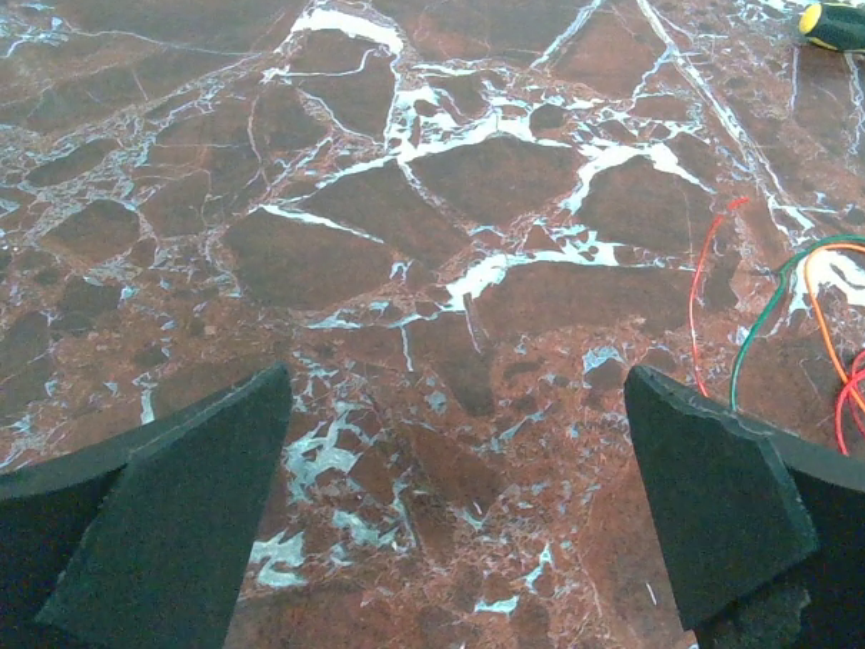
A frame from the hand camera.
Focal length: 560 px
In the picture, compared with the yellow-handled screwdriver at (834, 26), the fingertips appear lower.
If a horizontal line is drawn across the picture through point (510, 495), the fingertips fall above it.
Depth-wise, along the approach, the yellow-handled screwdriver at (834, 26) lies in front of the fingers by 0.279 meters.
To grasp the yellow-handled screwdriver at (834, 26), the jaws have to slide right.
